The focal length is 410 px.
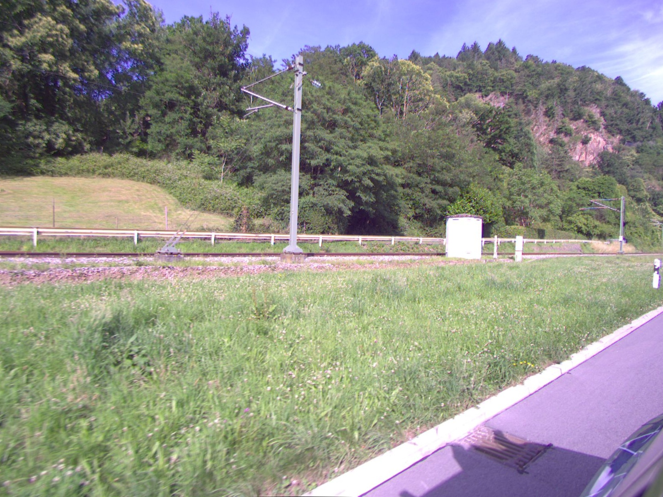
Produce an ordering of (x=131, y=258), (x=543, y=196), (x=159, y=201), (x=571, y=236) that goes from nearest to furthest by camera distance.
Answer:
(x=131, y=258), (x=159, y=201), (x=543, y=196), (x=571, y=236)

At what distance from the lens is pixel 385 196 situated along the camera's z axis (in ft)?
123

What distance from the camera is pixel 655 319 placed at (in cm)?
902

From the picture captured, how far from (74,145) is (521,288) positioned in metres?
43.3

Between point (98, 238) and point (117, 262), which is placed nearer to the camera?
point (117, 262)

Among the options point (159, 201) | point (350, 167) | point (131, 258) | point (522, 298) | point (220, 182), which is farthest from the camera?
point (220, 182)

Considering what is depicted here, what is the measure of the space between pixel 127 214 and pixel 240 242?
10591mm

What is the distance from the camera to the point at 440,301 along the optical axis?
27.8 feet

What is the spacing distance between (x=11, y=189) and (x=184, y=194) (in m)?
12.5

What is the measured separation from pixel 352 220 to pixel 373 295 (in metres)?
32.9

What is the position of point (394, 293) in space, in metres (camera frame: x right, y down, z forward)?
(1.29, 0.91, 8.71)

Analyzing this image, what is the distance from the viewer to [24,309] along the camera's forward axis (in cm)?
490

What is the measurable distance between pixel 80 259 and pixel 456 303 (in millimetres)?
9822

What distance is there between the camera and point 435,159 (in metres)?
43.4

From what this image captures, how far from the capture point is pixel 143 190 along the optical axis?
1393 inches

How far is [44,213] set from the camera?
81.0ft

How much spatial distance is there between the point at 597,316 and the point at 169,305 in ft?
23.9

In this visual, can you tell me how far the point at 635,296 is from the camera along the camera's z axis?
9913mm

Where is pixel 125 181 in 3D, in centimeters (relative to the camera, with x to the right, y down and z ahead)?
(-1974, -617, 3807)

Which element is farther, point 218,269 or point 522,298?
point 218,269

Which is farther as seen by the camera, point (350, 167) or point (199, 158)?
point (199, 158)

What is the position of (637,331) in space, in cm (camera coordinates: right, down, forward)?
(540, 141, 771)

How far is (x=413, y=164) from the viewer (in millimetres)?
44036
